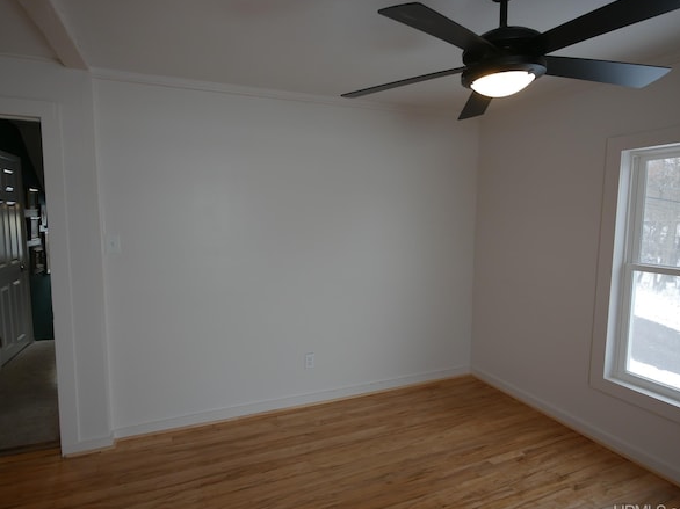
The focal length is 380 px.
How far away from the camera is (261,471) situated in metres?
2.30

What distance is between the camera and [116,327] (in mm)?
2526

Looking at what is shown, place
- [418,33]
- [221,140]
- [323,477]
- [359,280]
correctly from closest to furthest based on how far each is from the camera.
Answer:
[418,33]
[323,477]
[221,140]
[359,280]

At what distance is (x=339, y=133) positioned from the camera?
3024 mm

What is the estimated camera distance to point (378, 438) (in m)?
2.66

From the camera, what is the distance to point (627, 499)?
2.12 metres

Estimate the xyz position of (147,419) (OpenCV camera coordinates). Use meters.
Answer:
(-1.36, 1.16, 2.65)

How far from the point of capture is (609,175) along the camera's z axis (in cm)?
252

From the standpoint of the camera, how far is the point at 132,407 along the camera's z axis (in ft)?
8.55

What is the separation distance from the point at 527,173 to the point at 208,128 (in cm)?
251

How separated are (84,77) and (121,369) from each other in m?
1.89

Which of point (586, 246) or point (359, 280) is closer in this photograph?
point (586, 246)

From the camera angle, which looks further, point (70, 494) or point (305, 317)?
point (305, 317)

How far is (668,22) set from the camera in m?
1.83

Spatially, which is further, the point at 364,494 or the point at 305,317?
the point at 305,317

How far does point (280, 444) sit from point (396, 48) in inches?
102

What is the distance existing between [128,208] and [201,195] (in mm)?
474

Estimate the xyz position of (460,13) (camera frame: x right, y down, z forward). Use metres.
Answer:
(0.55, -1.11, 1.72)

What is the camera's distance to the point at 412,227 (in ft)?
11.1

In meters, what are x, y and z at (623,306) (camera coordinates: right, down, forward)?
(1.90, 0.35, 2.57)

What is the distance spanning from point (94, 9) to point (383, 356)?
9.96 ft

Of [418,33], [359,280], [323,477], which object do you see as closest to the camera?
[418,33]

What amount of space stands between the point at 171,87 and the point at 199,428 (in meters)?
2.41
